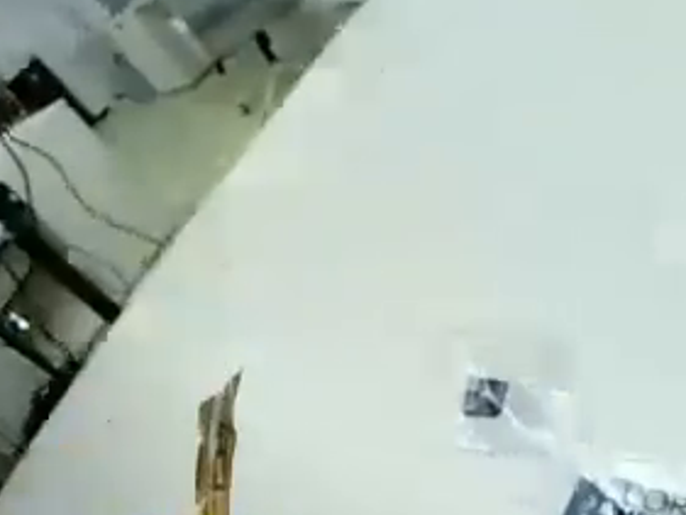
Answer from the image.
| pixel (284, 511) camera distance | 260 millimeters |
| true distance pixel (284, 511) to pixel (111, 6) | 3728 millimeters |
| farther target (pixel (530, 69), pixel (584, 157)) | Pixel (530, 69) |
